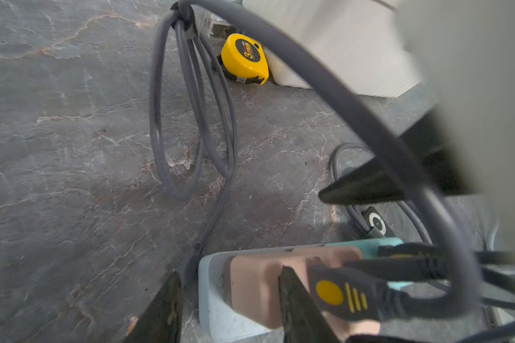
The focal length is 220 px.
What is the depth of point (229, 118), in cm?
23.3
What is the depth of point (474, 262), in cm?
4.6
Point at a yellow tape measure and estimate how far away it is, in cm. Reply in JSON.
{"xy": [245, 58], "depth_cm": 24.6}
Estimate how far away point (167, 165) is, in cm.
17.5
